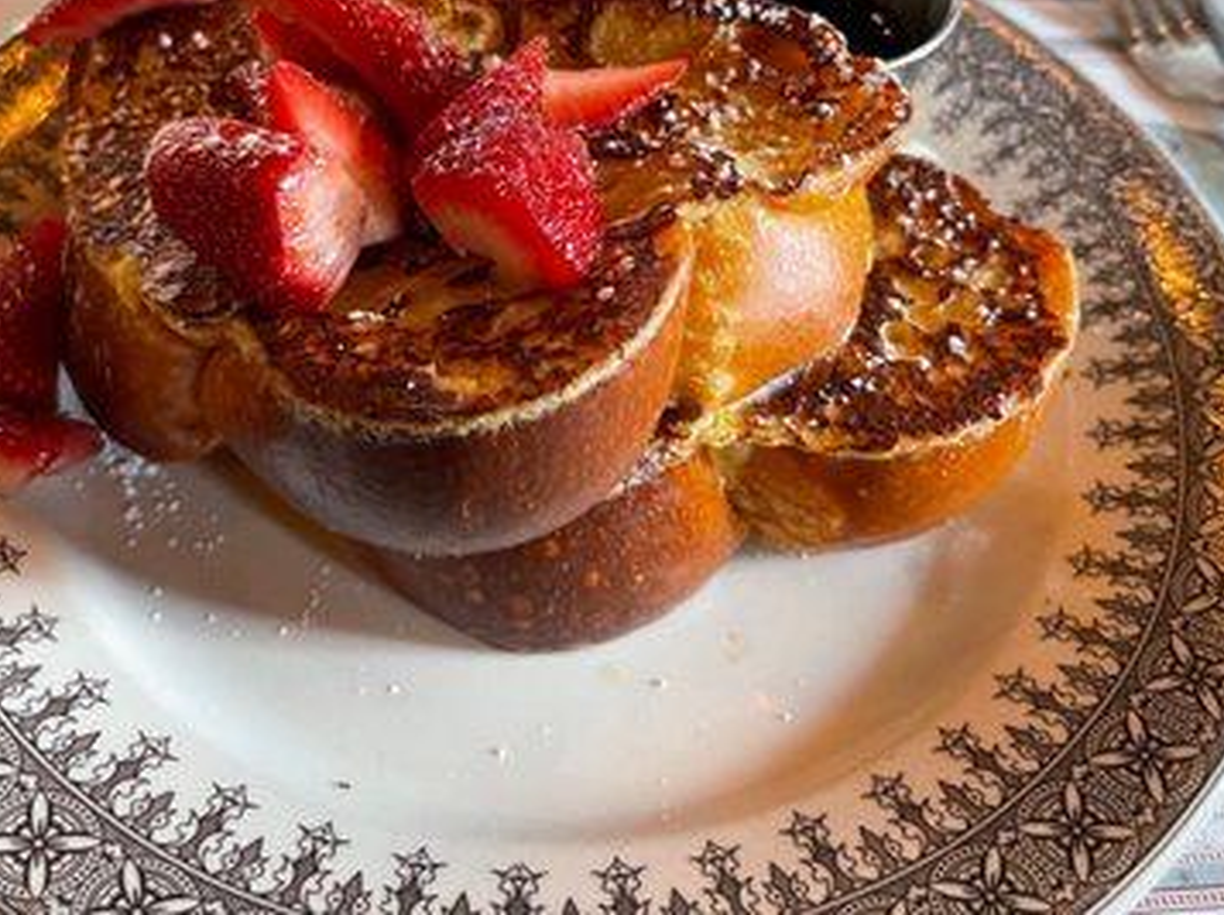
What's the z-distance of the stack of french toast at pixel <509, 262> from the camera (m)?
0.351 m
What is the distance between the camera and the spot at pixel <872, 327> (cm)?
38.4 cm
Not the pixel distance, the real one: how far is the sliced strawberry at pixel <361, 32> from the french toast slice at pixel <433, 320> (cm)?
5.4 cm
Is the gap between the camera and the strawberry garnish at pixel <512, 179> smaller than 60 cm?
yes
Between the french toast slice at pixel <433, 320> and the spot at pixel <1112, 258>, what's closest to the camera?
the french toast slice at pixel <433, 320>
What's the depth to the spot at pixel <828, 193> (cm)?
37.5 cm
